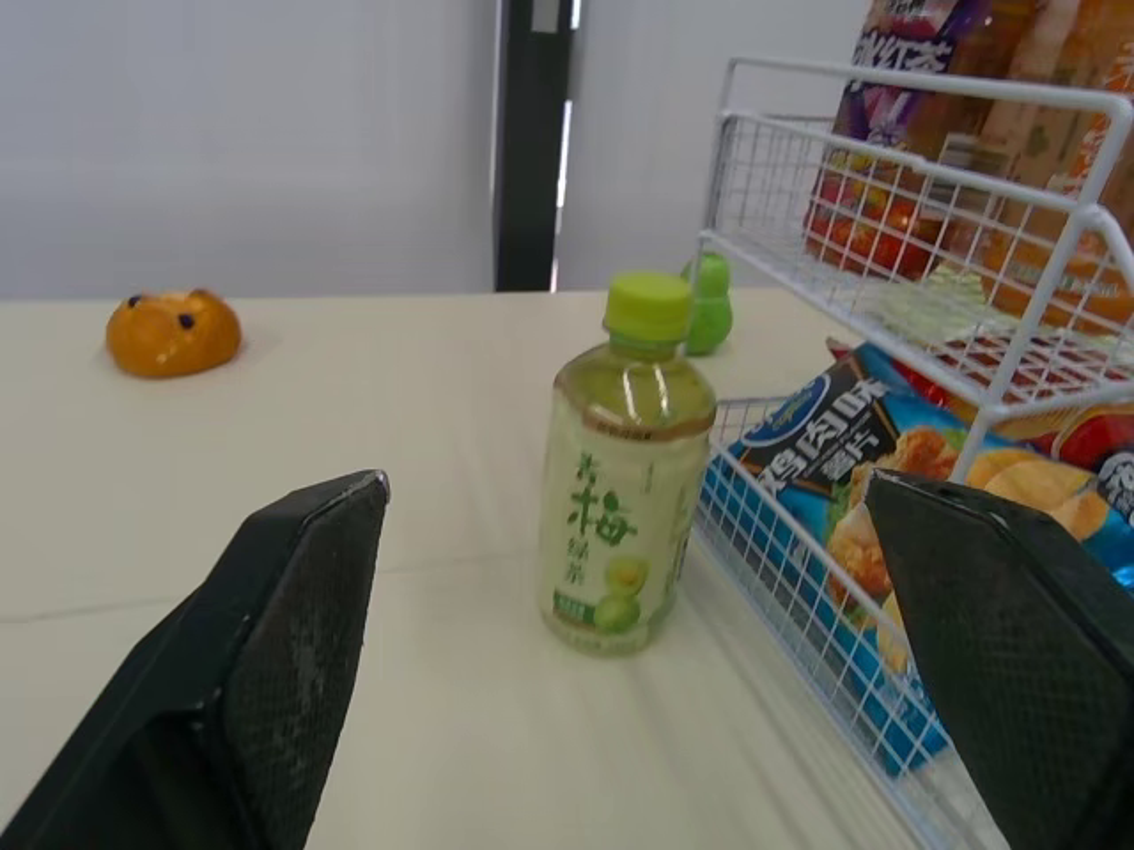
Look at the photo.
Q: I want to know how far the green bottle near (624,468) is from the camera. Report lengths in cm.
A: Roughly 25.0cm
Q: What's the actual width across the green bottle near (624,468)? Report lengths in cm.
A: Roughly 6.2cm
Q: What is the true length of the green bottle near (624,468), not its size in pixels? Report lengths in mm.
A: Roughly 159mm
